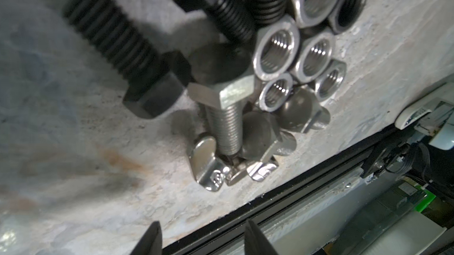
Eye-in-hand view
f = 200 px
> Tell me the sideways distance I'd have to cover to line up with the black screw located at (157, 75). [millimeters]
left 13
